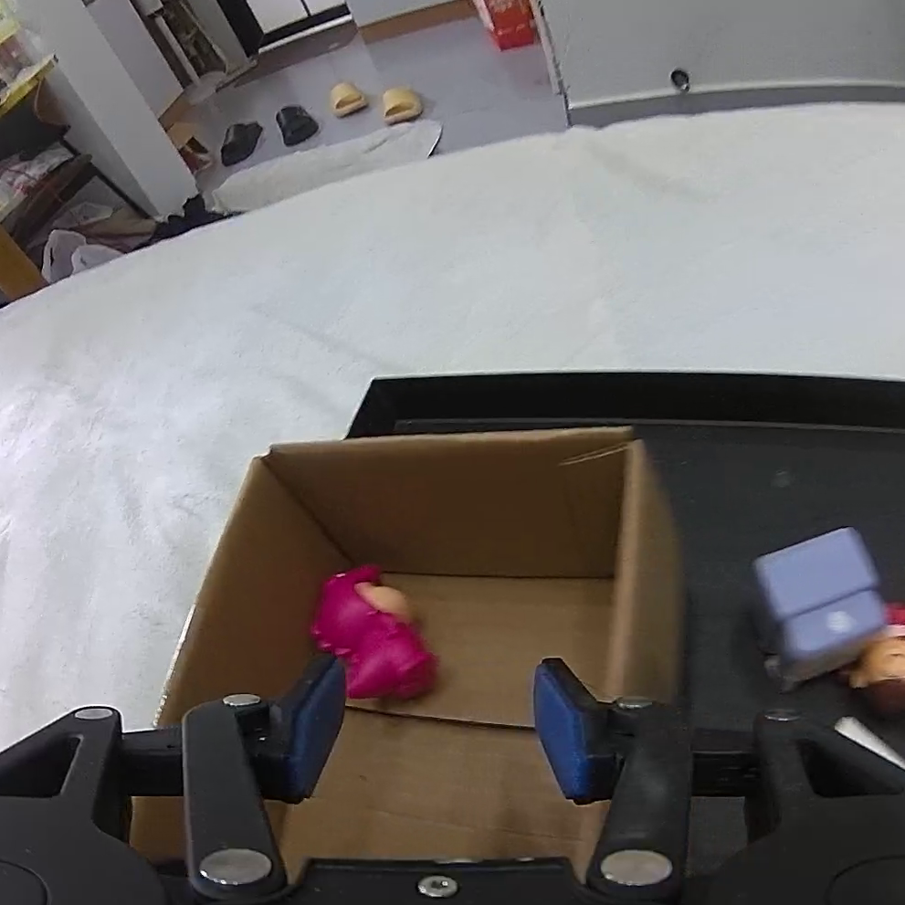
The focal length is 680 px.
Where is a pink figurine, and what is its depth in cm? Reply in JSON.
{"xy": [373, 634], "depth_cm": 25.4}
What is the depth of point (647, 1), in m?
0.999
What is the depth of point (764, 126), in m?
0.414
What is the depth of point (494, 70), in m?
1.571
